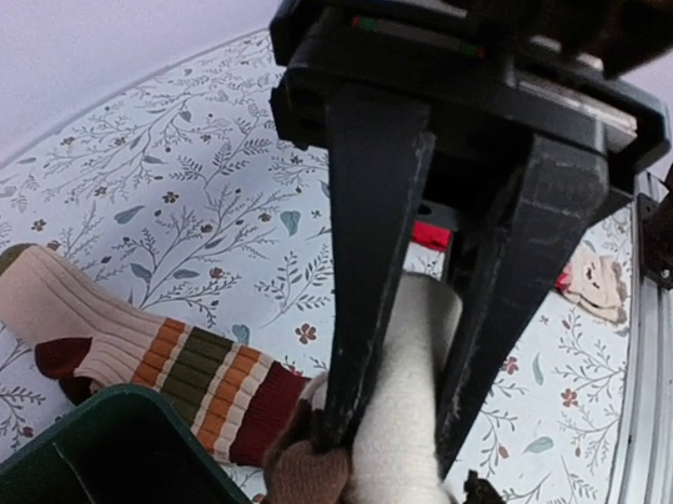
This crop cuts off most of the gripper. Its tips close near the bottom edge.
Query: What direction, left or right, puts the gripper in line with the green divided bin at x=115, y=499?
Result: Left, judging by the image.
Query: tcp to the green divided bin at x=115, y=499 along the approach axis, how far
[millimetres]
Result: Roughly 61 mm ahead of the tips.
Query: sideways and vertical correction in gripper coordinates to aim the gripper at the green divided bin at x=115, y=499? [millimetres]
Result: Go 161 mm left and 117 mm down.
